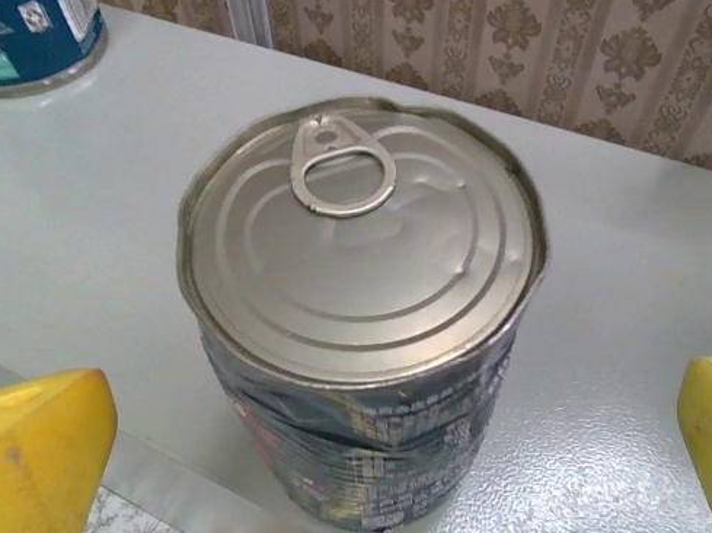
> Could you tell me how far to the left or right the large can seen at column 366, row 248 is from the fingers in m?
left by 0.006m
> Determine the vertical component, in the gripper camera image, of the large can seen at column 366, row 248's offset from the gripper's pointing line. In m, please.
up by 0.013m
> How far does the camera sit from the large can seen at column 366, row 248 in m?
0.110m
